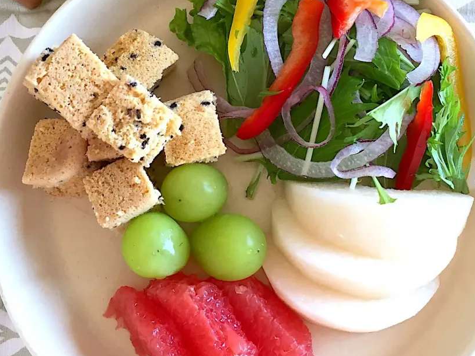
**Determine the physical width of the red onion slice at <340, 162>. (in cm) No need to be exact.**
1

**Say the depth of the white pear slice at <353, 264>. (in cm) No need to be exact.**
36

